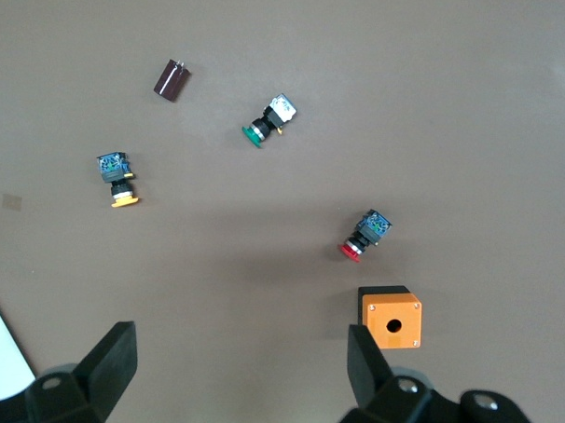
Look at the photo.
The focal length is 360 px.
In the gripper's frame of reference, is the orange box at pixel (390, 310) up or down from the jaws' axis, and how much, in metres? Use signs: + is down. 0.136
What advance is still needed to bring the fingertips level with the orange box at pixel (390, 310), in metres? 0.333
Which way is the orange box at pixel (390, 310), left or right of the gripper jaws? right
